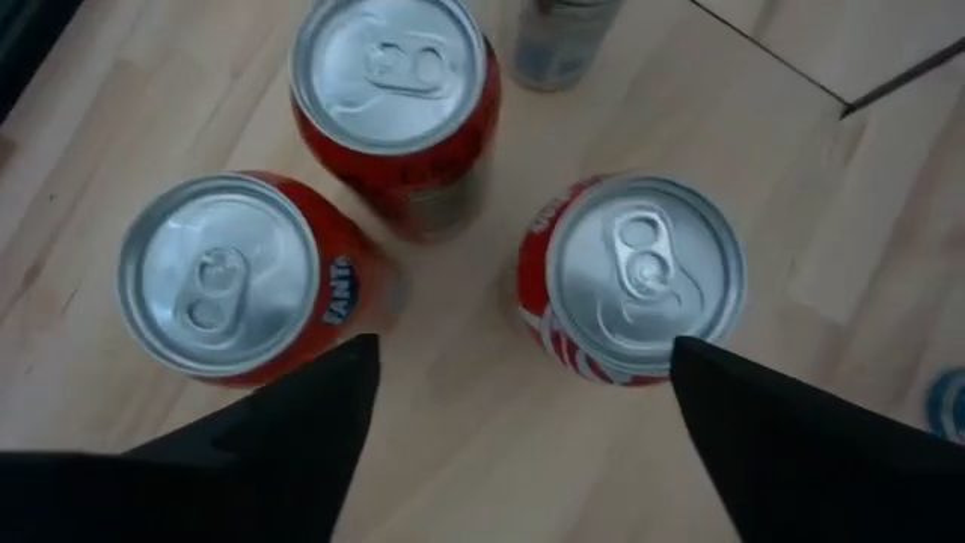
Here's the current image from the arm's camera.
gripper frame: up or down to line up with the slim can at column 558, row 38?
up
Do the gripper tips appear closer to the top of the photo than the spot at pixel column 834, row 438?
yes
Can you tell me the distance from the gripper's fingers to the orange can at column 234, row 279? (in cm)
about 8.1 cm
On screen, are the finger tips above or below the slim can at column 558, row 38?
below
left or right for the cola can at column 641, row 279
right
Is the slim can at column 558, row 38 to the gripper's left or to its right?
right
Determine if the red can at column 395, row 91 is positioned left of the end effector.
yes
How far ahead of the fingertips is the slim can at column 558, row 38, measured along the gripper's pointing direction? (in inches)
about 5.2 in
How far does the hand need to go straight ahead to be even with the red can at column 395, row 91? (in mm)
about 47 mm
